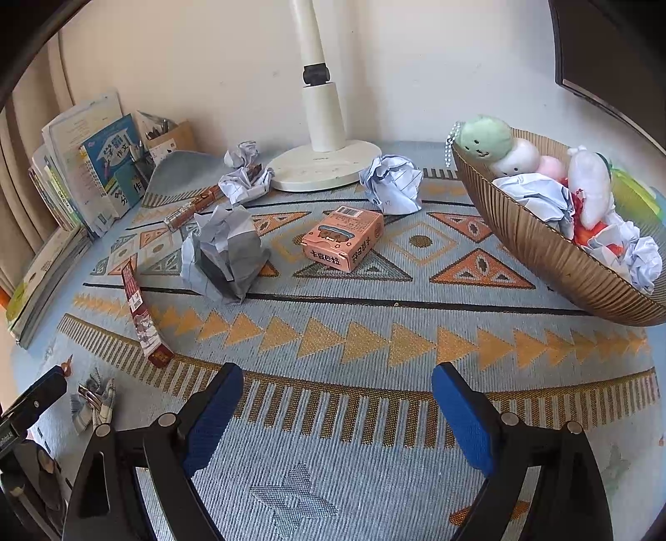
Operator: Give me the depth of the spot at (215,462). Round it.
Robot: 11 centimeters or so.
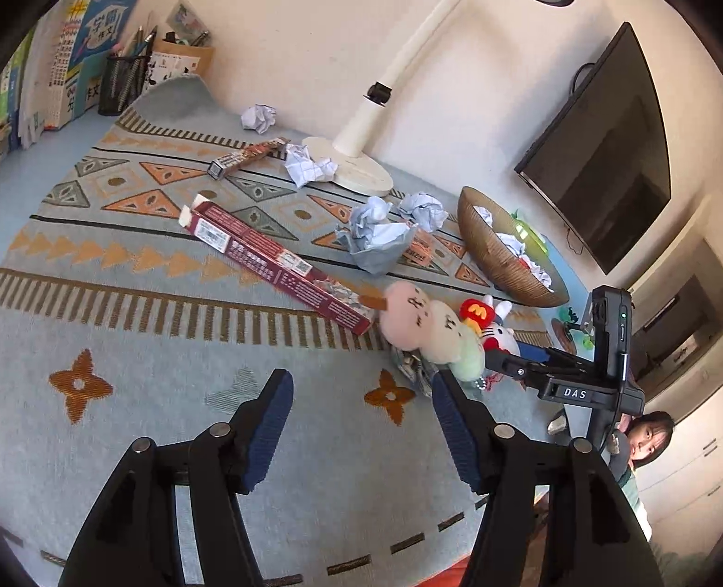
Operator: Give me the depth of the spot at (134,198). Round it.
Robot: 18 centimeters or so.
